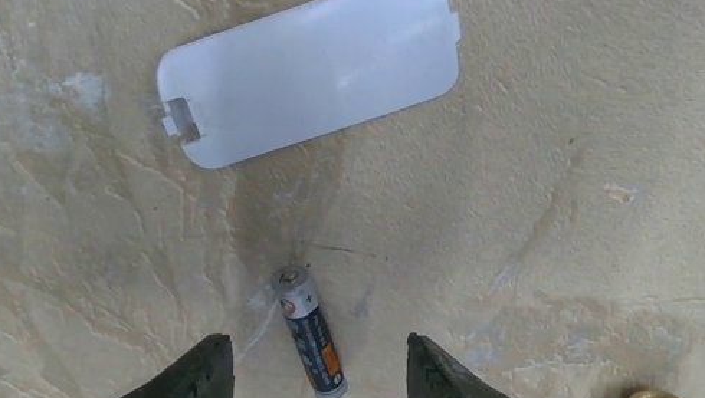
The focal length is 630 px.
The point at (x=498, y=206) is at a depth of sixteen centimetres.
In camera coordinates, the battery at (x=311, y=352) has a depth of sixteen centimetres.
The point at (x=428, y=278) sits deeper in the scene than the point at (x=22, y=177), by three centimetres.
